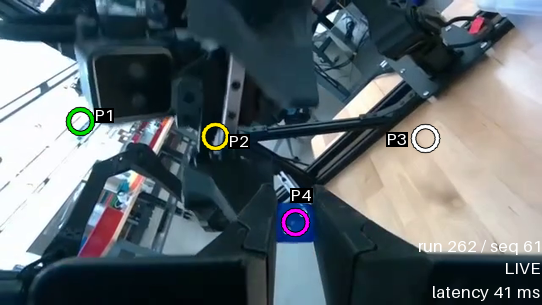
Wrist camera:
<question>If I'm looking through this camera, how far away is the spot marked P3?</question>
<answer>Approximately 47.5 cm.</answer>
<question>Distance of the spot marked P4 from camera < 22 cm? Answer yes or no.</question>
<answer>Yes.</answer>
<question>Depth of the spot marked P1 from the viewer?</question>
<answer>Approximately 473.5 cm.</answer>
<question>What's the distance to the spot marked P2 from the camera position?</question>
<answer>Approximately 18.5 cm.</answer>
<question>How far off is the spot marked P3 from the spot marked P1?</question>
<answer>Approximately 556.3 cm.</answer>
